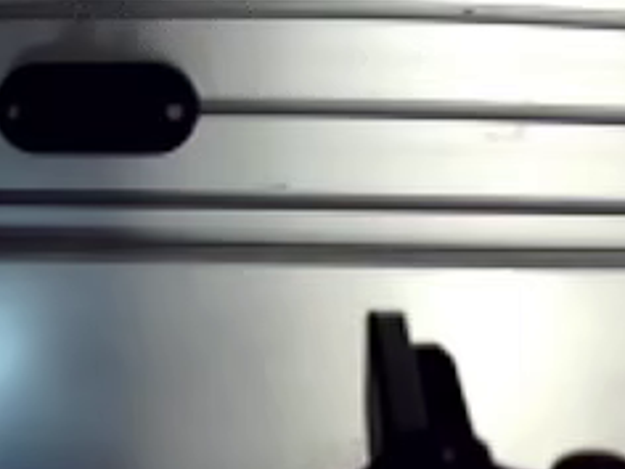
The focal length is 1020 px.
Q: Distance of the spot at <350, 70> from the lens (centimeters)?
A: 49.7 centimeters.
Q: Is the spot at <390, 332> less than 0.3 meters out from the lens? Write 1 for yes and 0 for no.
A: 1
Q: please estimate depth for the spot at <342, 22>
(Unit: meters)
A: 0.487 meters.
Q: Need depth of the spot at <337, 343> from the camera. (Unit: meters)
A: 0.548 meters.
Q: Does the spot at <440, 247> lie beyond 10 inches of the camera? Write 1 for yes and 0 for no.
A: 1
